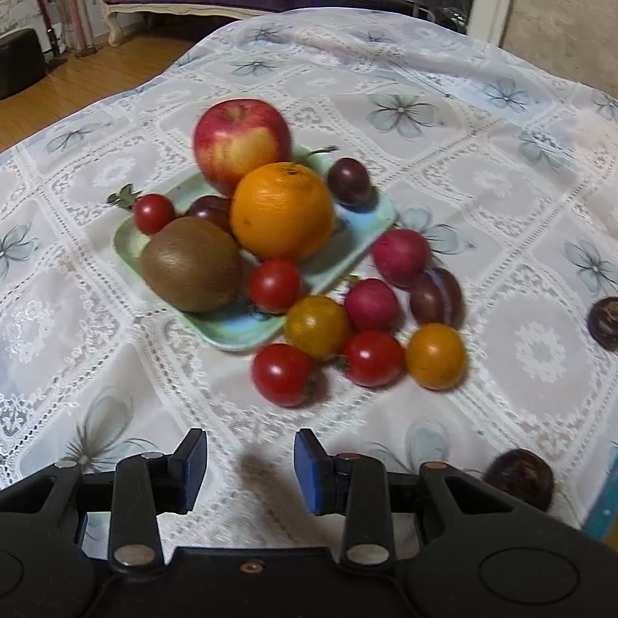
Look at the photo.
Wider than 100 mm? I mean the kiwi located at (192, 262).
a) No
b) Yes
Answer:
a)
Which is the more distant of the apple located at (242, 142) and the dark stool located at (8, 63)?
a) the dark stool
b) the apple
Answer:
a)
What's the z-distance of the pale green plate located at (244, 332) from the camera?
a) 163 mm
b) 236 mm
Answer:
b)
